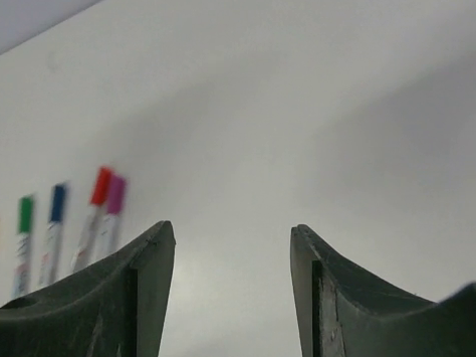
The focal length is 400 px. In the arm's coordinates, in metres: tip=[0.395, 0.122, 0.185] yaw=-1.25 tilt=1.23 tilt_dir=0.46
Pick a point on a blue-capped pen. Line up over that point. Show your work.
Blue-capped pen: at (53, 232)
Where the gripper would land: (329, 273)
Offset right in the image ~ -0.275 m
Offset up in the image ~ 0.049 m
Image right, in the arm's axes = (cos(yaw), sin(yaw)) = (cos(-1.25), sin(-1.25)) = (0.315, -0.949)
Image up, in the arm's axes = (-sin(yaw), cos(yaw)) = (0.949, 0.315)
Move = offset right * image right + offset up * image up = -0.275 * (0.315, -0.949) + 0.049 * (0.949, 0.315) = (-0.040, 0.276) m
Goal = tip + move = (0.395, 0.122) + (-0.040, 0.276) = (0.355, 0.398) m
Distance to move = sqrt((-0.040)**2 + 0.276**2) = 0.279 m
Lined up to begin with (within 0.02 m)? 0.279 >= 0.02, so no
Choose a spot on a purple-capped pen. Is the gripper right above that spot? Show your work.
Purple-capped pen: at (109, 242)
Where the gripper would land: (329, 273)
Offset right in the image ~ -0.204 m
Offset up in the image ~ 0.035 m
Image right, in the arm's axes = (cos(yaw), sin(yaw)) = (cos(-1.25), sin(-1.25)) = (0.315, -0.949)
Image up, in the arm's axes = (-sin(yaw), cos(yaw)) = (0.949, 0.315)
Move = offset right * image right + offset up * image up = -0.204 * (0.315, -0.949) + 0.035 * (0.949, 0.315) = (-0.031, 0.205) m
Goal = tip + move = (0.395, 0.122) + (-0.031, 0.205) = (0.364, 0.327) m
Distance to move = sqrt((-0.031)**2 + 0.205**2) = 0.207 m
Lined up (within 0.02 m)? 0.207 >= 0.02, so no
